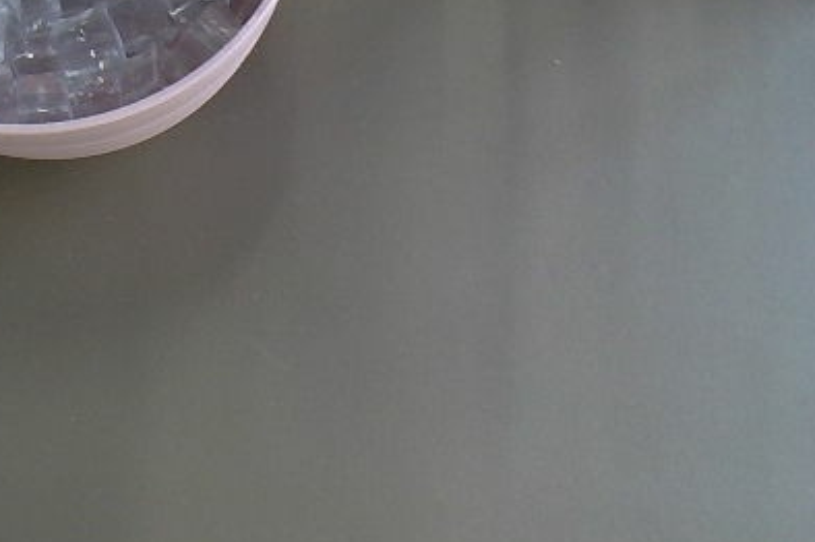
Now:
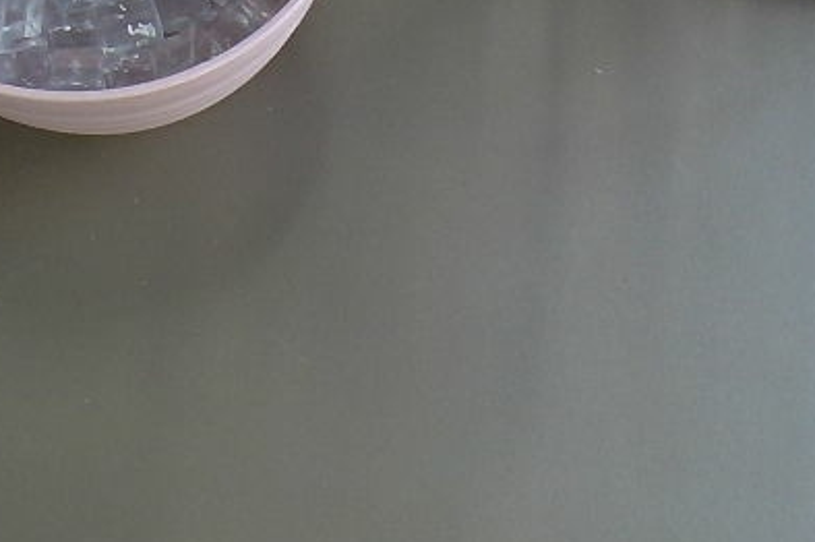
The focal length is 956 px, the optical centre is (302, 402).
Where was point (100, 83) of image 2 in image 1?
[66, 109]
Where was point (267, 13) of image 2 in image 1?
[228, 29]
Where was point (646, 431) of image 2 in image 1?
[621, 413]
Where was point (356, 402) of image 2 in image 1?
[338, 403]
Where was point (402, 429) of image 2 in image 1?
[384, 426]
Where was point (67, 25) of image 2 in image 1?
[29, 53]
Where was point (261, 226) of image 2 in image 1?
[234, 235]
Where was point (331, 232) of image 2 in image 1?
[304, 237]
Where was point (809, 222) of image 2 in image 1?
[769, 198]
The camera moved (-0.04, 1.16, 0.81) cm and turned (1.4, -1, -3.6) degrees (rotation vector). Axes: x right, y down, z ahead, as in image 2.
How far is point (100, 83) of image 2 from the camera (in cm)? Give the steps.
Same point in image 1: (66, 109)
Lens distortion: small
With the camera's turn undone = (66, 109) rotated by (-1.4, 1, 3.6) degrees = (103, 122)
Disparity in y = 122 - 83 = 39 px
Pixels from centre = 122 - 402 = -280 px
Depth = (focal length · move down - pixels from centre · move ahead) / disparity = (956 · 1.16 - (-280) · 0.81) / 39 = (1108.96 - (-226.8)) / 39 = 1335.76 / 39 = 34.3 cm
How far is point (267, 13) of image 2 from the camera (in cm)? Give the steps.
Same point in image 1: (228, 29)
Lens distortion: small
With the camera's turn undone = (228, 29) rotated by (-1.4, 1, 3.6) degrees = (268, 53)
Disparity in y = 53 - 13 = 40 px
Pixels from centre = 53 - 402 = -349 px
Depth = (focal length · move down - pixels from centre · move ahead) / disparity = (956 · 1.16 - (-349) · 0.81) / 40 = (1108.96 - (-282.69)) / 40 = 1391.65 / 40 = 34.8 cm
